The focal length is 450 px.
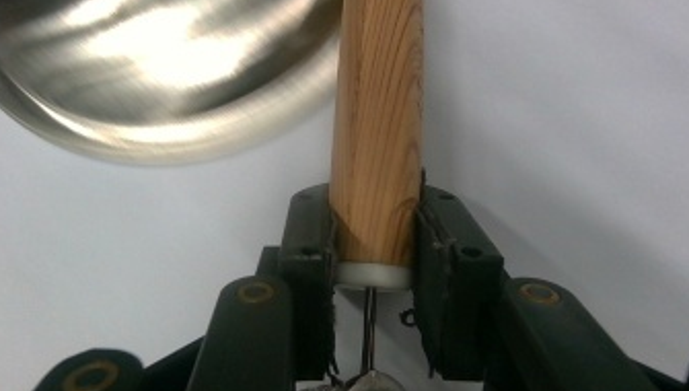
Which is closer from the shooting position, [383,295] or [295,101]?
[383,295]

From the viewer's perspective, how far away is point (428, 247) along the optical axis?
8.4cm

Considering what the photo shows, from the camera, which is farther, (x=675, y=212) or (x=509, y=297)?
(x=675, y=212)

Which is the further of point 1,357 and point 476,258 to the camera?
point 1,357

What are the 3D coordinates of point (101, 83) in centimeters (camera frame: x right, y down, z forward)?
(-7.1, -3.3, 12.8)

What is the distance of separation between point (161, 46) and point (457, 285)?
0.108 metres

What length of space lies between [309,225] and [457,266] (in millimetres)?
28

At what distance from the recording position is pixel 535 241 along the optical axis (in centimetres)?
11.8

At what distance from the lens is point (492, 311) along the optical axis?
0.247ft

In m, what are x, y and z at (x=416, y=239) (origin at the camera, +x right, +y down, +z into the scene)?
(0.015, 0.009, 0.092)

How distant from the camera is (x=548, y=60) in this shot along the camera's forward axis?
0.413ft

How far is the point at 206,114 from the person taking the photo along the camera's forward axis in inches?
4.95

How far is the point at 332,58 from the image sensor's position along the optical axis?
4.98 inches

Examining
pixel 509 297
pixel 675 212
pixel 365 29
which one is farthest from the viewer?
pixel 675 212

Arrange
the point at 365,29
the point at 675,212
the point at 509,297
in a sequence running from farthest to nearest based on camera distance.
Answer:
1. the point at 675,212
2. the point at 365,29
3. the point at 509,297

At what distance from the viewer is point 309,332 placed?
0.252 feet

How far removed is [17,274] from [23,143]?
39 millimetres

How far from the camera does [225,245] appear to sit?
4.79 inches

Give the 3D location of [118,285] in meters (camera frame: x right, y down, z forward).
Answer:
(-0.063, 0.025, 0.121)

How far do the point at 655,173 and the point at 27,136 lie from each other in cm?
17.7

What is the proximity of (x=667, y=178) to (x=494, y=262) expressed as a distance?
0.254ft

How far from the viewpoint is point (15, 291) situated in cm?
12.2

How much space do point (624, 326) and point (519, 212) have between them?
38 mm
